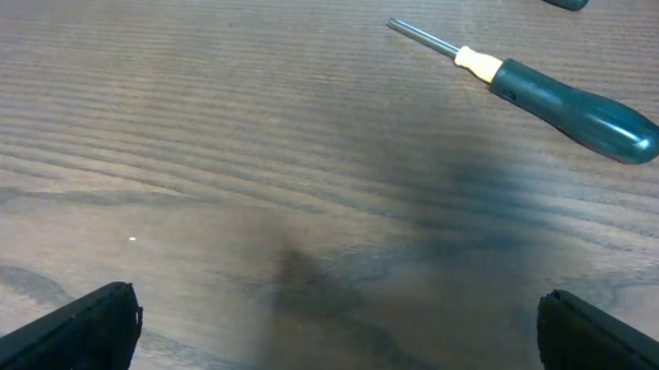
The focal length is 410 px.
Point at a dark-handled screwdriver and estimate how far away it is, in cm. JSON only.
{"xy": [595, 119], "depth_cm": 18.0}
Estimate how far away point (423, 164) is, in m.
0.20
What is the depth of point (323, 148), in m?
0.21
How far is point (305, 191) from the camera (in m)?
0.20
